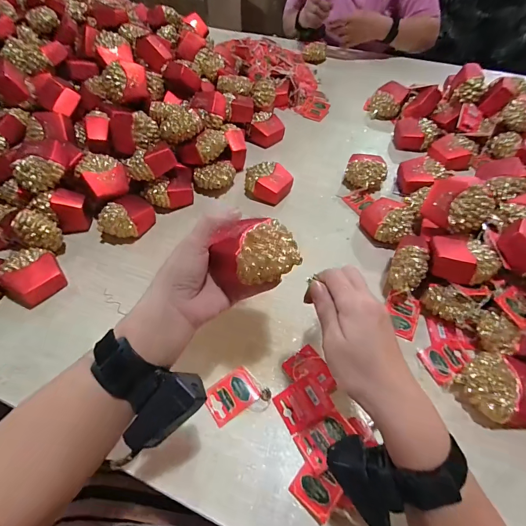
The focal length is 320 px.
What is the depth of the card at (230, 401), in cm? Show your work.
Endpoints: (209, 411), (254, 378)
Physical size ≈ 6.8 cm
Size in pixels = √((254 − 209)² + (411 − 378)²) = 56 px
Distance from the camera = focal length × physical size ÷ size in pixels = 320 × 6.8 ÷ 56 = 38.9 cm
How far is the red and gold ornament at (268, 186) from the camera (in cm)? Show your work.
Endpoints: (244, 183), (293, 183)
Physical size ≈ 8.9 cm
Size in pixels = 293 − 244 = 49 px
Distance from the camera = focal length × physical size ÷ size in pixels = 320 × 8.9 ÷ 49 = 58.1 cm
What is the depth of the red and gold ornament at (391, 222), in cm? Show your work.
Endpoints: (358, 220), (415, 220)
Physical size ≈ 9.4 cm
Size in pixels = 415 − 358 = 57 px
Distance from the camera = focal length × physical size ÷ size in pixels = 320 × 9.4 ÷ 57 = 52.8 cm
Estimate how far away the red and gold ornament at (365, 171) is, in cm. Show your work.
Endpoints: (344, 173), (387, 173)
Physical size ≈ 8.1 cm
Size in pixels = 387 − 344 = 43 px
Distance from the camera = focal length × physical size ÷ size in pixels = 320 × 8.1 ÷ 43 = 60.3 cm
